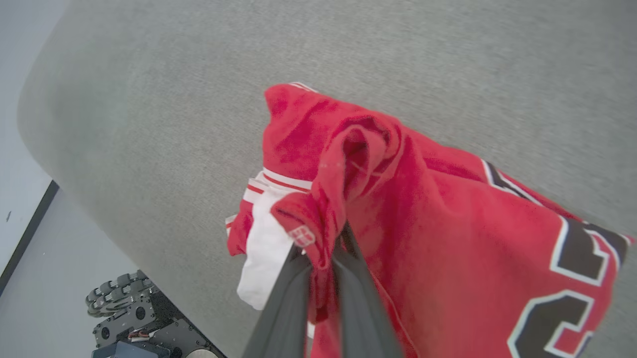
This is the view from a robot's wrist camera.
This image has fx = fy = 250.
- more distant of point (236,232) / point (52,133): point (52,133)
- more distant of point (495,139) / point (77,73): point (77,73)
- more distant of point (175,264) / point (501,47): point (175,264)
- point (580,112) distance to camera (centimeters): 16.0
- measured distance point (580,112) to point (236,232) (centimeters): 25.7
